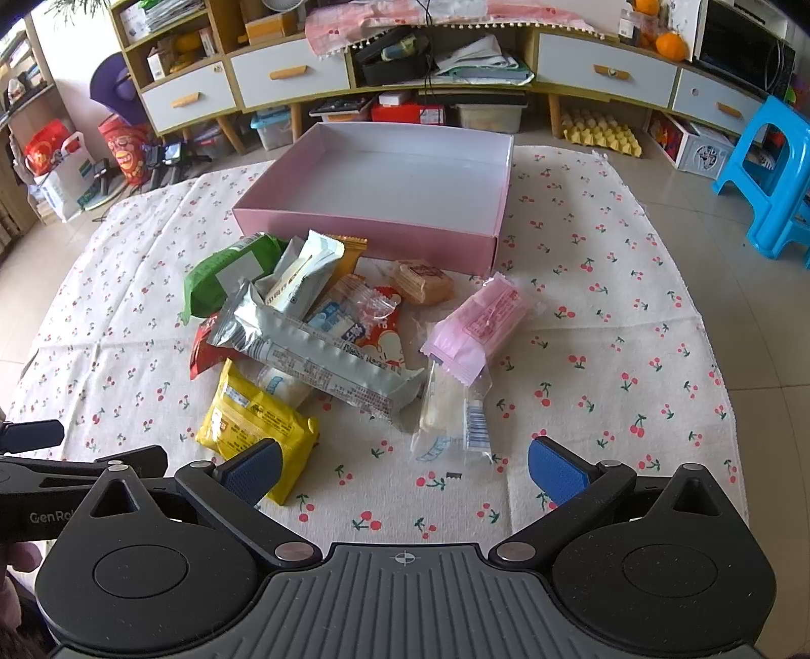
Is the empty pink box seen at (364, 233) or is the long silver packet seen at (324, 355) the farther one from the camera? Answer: The empty pink box.
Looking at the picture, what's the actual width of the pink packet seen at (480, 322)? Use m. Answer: Best guess: 0.036m.
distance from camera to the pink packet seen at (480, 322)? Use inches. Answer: That's 9.3in.
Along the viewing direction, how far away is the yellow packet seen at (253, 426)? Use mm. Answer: Approximately 218mm.
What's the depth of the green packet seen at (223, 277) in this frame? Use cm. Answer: I'd say 26.7cm.
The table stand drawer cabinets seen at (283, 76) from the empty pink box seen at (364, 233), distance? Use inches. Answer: Just about 38.3in.
